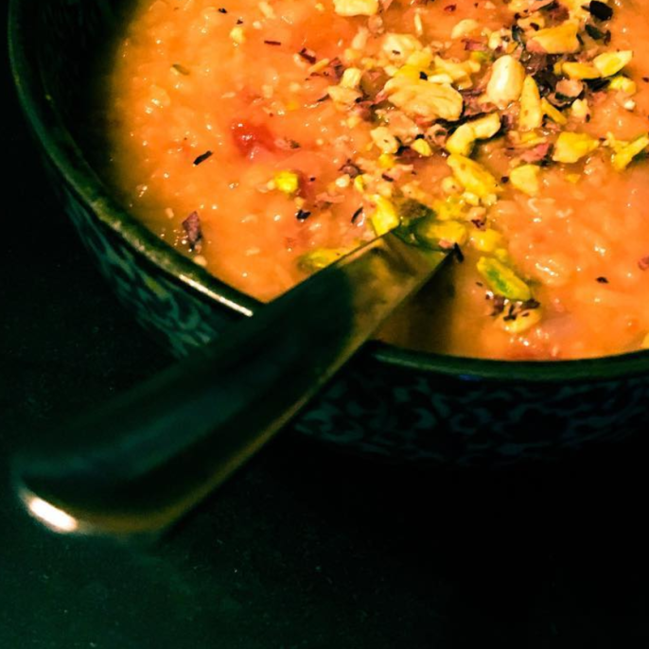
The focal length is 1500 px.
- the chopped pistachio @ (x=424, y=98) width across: 0.7cm
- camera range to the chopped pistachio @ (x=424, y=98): 30.1cm
